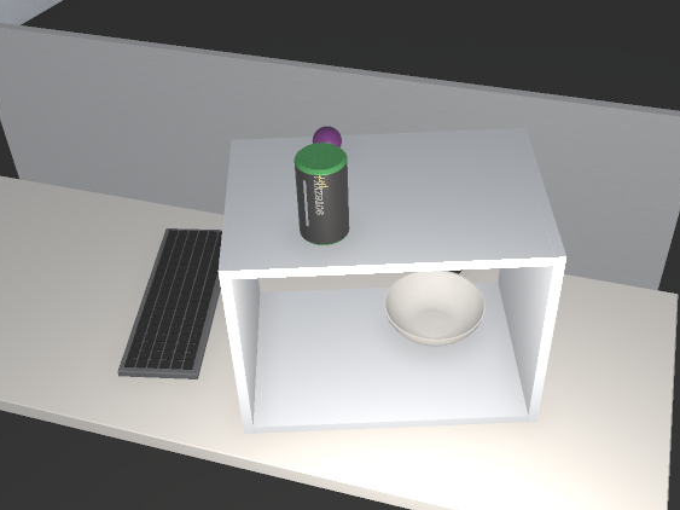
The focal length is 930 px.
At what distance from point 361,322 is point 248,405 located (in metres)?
0.279

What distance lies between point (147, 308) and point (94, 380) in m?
0.161

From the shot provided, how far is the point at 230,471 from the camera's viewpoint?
2074 mm

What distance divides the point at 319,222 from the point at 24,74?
129.4 centimetres

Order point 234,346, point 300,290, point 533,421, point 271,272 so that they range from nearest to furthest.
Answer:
point 271,272
point 234,346
point 533,421
point 300,290

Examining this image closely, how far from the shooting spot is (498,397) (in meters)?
1.419

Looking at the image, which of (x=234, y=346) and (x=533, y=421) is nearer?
(x=234, y=346)

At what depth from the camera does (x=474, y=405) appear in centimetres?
140.9

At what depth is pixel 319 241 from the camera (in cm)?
119.8

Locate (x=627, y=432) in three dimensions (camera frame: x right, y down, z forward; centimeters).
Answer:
(43.0, 26.4, 138.1)

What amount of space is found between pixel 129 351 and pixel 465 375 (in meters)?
0.545

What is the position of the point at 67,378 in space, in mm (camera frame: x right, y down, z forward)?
(-441, 200, 1493)

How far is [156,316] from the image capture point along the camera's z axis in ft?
5.152

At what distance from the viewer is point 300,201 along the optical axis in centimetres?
117.4

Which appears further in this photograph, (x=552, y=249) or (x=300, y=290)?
(x=300, y=290)

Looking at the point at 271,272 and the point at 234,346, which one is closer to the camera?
the point at 271,272

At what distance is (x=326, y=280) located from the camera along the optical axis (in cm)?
164.6

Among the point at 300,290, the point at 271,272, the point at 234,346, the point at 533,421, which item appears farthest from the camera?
the point at 300,290

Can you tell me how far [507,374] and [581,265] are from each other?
2.270 feet

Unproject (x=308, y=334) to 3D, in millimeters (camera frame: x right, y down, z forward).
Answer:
(-52, 131, 1530)

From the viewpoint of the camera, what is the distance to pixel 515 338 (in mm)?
1472

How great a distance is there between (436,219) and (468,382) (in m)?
0.326

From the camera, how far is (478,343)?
59.17 inches
